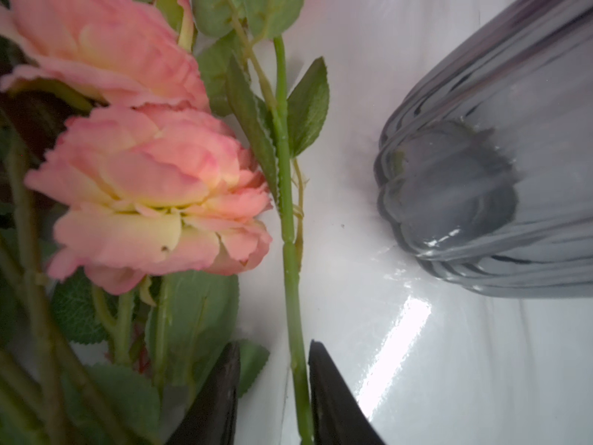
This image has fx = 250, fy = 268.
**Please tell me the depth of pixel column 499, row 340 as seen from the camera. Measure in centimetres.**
14.1 cm.

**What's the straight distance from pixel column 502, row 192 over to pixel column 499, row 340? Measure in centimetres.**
9.8 cm.

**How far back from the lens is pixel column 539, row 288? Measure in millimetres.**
97 mm.

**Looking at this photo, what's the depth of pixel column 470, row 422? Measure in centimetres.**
13.1 cm.

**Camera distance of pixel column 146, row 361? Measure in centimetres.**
8.2 cm.

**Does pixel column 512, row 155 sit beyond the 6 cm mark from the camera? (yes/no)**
Yes.

